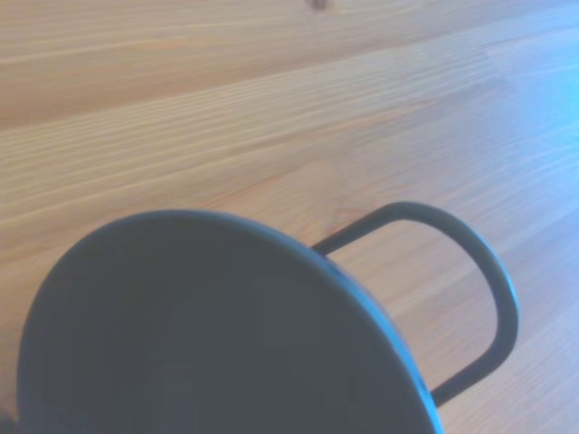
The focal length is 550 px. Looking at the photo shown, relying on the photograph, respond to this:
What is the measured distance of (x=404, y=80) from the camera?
0.33 m

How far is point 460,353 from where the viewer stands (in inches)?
10.03

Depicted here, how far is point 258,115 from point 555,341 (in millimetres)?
187

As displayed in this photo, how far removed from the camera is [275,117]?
10.95 inches

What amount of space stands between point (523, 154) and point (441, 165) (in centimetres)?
6.9

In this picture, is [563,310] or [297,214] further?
[563,310]

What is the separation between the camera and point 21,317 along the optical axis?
0.19 metres

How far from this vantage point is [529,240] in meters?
0.31

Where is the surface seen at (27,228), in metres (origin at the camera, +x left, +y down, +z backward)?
(0.095, 0.003, -0.206)

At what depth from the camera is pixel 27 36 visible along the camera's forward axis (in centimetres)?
24.3

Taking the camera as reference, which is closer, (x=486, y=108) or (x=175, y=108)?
(x=175, y=108)

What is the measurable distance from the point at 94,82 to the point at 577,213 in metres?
0.28

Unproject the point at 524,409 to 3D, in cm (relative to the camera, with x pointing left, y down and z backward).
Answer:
(-10.7, 8.6, -25.4)

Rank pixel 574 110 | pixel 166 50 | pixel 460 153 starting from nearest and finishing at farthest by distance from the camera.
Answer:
pixel 166 50
pixel 460 153
pixel 574 110

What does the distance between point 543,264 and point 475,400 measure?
3.84 inches

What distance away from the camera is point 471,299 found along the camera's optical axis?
0.27 meters

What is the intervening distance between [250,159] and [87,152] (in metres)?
0.07

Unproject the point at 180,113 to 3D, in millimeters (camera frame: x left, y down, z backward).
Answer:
(49, -49, -256)

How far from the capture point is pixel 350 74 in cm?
31.5

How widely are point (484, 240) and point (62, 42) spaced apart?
227 mm

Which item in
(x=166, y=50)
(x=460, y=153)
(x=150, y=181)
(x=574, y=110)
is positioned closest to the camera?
(x=150, y=181)

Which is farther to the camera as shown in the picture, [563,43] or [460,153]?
[563,43]

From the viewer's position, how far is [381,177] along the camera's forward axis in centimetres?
28.8
